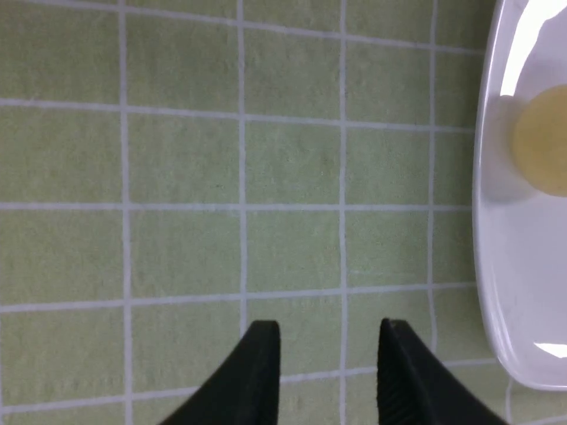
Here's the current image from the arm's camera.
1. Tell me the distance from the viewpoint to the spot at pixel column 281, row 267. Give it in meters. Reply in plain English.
That's 0.239 metres.
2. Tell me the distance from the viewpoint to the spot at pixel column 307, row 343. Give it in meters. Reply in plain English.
That's 0.243 metres.
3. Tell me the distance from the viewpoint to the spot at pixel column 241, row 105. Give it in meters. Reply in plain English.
That's 0.233 metres.
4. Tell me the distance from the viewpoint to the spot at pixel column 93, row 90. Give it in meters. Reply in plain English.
That's 0.216 metres.
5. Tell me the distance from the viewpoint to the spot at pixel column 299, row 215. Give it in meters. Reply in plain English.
That's 0.241 metres.
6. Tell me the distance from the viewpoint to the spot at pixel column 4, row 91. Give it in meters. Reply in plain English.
That's 0.208 metres.
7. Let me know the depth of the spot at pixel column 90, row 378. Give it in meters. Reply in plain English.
About 0.219 metres from the camera.
